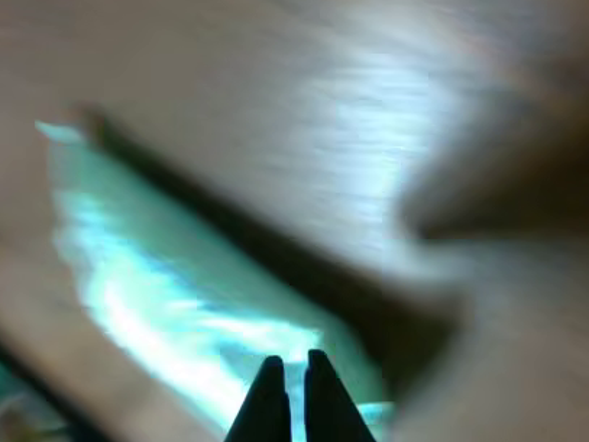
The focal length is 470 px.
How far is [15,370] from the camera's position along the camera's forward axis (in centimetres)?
41.6

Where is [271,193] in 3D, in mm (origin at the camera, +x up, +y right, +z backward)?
(7, -6, -112)

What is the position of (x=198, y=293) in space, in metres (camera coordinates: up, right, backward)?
(-0.022, -0.029, -0.140)

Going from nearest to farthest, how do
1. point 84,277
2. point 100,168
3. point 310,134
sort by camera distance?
1. point 310,134
2. point 100,168
3. point 84,277

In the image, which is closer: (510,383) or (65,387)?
(510,383)

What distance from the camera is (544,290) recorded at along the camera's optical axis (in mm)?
89

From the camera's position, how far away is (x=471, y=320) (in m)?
0.102

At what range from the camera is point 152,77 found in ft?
0.368

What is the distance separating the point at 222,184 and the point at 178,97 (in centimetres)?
2.4

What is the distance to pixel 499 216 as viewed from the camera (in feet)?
0.276

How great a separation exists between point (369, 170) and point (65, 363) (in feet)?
0.979

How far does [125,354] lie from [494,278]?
0.195m

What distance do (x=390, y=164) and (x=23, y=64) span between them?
116 millimetres

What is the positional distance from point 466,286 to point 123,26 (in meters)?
0.096

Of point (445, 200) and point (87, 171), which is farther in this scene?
point (87, 171)

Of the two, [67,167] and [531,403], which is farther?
[67,167]

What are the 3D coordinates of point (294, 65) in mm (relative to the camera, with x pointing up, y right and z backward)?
(30, 0, -89)

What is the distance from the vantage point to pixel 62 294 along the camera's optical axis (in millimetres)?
236

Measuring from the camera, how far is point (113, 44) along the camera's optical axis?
113 millimetres

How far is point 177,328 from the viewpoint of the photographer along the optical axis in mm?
152

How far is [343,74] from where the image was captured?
0.085 meters

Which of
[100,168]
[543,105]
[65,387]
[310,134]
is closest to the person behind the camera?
[543,105]

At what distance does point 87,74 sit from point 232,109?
4.9 centimetres
